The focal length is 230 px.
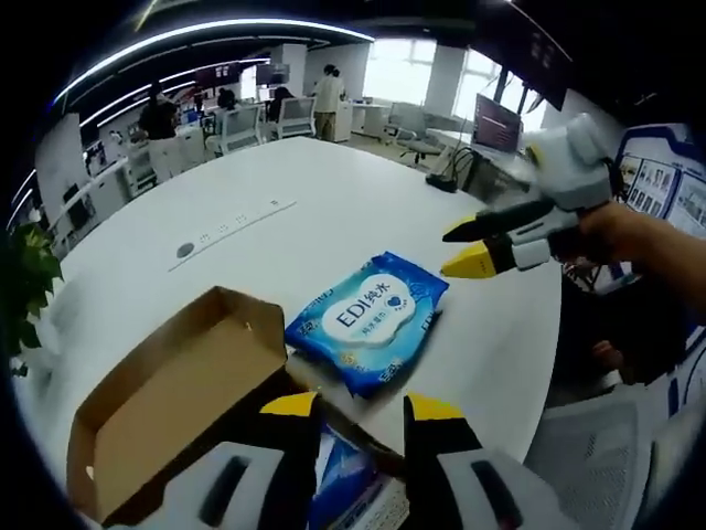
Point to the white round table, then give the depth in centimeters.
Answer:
[320,188], 51.6 centimeters

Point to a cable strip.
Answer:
(237, 221)

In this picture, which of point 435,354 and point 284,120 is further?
point 284,120

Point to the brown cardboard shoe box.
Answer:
(177, 398)

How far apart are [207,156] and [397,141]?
2288 mm

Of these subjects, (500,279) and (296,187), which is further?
(296,187)

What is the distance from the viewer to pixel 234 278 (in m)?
0.303

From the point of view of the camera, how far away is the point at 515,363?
25.8cm

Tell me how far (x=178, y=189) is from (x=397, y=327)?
76.6cm

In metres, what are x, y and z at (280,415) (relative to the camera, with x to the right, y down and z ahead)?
(-0.034, 0.051, 0.080)

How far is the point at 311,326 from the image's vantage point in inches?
9.00

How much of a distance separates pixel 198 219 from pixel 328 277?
351 millimetres

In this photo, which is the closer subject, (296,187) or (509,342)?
(509,342)

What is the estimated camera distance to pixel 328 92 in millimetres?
2286

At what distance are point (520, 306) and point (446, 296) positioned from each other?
0.480 ft

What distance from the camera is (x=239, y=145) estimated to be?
72.96 inches

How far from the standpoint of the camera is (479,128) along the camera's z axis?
2.186 feet

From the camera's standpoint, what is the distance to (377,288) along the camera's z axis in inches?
10.46

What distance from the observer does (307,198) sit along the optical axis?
0.477 meters

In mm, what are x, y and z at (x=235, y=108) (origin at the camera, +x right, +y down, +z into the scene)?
(-1290, -1802, 1540)
